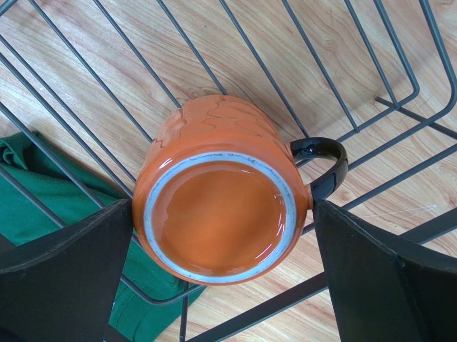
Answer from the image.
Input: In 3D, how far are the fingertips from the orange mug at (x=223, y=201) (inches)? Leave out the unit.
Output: 0.5
